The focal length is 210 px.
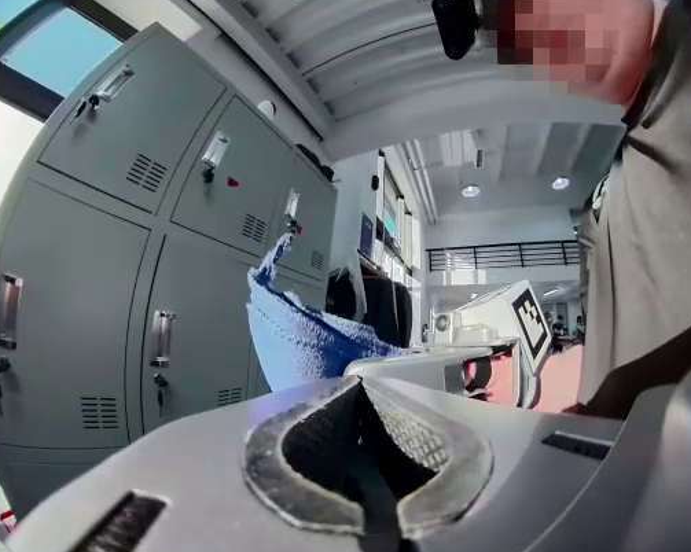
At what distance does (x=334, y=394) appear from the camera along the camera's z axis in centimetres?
9.1

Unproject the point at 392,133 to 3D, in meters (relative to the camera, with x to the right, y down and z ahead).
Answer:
(0.337, -1.067, 1.352)

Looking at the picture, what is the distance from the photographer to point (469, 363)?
0.394ft

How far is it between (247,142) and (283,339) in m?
0.615

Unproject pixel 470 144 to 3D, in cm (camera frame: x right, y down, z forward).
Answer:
(261.5, -281.2, 354.2)

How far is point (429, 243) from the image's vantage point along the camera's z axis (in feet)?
19.713

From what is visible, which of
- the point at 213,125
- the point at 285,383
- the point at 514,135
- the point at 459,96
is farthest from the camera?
the point at 514,135

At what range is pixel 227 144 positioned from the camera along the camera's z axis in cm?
45.0

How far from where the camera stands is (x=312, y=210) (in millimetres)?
759

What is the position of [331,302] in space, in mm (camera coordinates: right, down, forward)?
(-89, 173, 1330)

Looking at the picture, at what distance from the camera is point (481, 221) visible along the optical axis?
532.8cm

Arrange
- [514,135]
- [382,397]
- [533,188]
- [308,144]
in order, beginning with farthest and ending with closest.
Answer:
[533,188], [514,135], [308,144], [382,397]

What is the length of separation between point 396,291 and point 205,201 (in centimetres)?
156.9

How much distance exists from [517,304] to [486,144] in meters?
5.184

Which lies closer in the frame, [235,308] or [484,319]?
[484,319]

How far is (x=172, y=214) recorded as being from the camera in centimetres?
35.0

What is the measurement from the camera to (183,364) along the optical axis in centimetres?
35.0

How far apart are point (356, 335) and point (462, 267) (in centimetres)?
637.9

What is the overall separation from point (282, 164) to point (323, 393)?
0.708 meters

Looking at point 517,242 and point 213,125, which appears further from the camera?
point 517,242

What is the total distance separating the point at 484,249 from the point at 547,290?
226.6cm

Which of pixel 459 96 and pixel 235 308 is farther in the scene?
pixel 459 96

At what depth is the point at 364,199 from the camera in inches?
88.98
